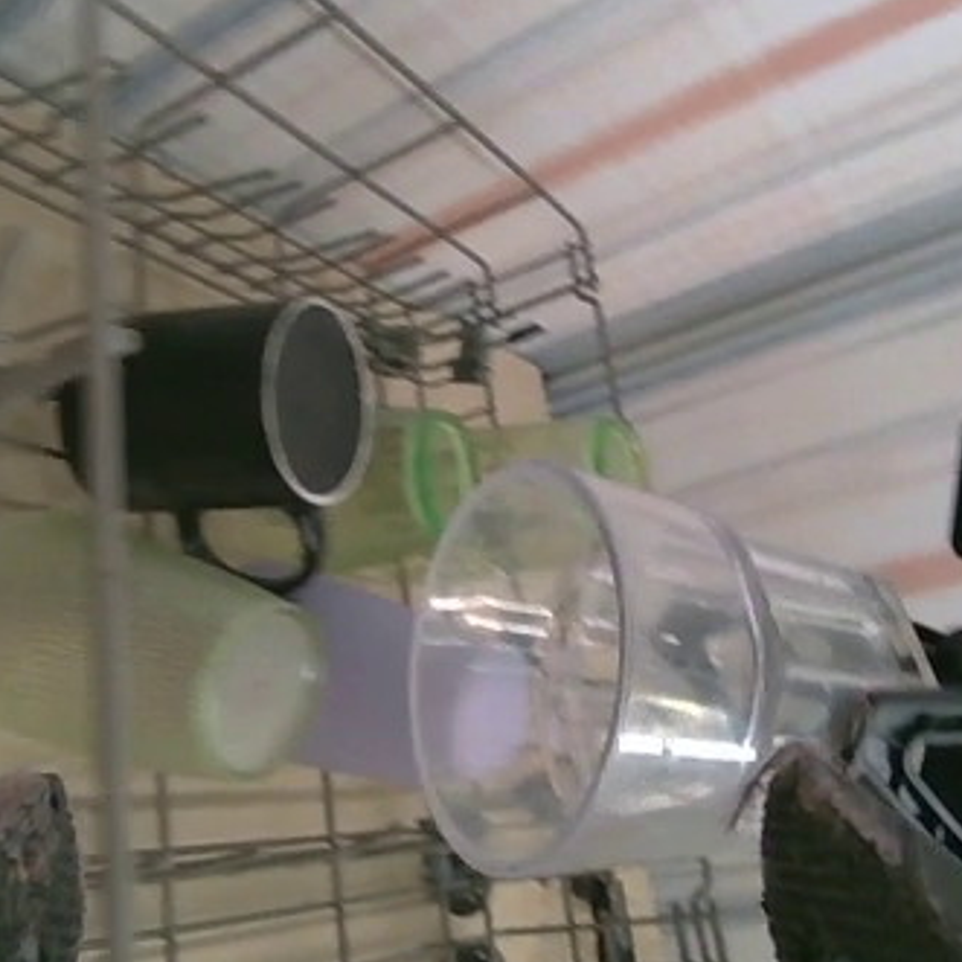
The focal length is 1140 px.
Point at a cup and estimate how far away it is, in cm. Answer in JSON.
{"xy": [681, 646], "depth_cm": 20.5}
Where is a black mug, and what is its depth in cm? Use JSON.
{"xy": [248, 399], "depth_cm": 40.1}
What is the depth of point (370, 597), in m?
0.473
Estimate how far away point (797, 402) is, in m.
0.959
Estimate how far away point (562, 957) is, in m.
0.735
